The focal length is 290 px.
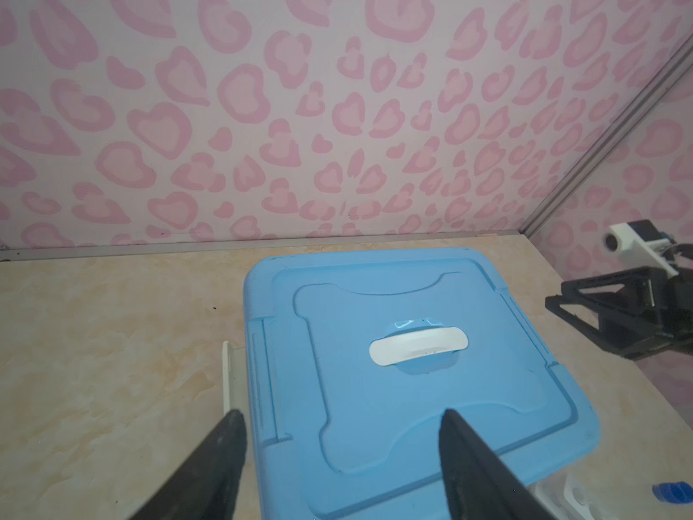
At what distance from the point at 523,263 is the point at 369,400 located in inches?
26.41

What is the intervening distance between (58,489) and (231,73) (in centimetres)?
47.3

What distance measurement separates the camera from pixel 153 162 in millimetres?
416

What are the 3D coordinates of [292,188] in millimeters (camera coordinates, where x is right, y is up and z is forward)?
(-99, 121, 523)

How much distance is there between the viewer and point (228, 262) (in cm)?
50.9

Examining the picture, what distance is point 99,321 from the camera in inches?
15.45

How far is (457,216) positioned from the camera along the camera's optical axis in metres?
0.742

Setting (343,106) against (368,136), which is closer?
(343,106)

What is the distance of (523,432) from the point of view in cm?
27.1

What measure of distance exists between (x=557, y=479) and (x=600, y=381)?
0.279 metres

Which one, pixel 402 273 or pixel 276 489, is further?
pixel 402 273

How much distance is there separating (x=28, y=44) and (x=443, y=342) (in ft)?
1.709

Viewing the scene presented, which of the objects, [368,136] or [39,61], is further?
[368,136]

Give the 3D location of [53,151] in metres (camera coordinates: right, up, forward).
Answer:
(-0.380, 0.131, 0.366)

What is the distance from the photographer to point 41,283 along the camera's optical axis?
40.2cm

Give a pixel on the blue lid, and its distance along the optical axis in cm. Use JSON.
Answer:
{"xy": [384, 405], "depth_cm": 24.9}

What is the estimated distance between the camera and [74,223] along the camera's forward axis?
44.2 cm

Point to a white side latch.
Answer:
(232, 374)

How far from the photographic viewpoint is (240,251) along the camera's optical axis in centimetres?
52.9
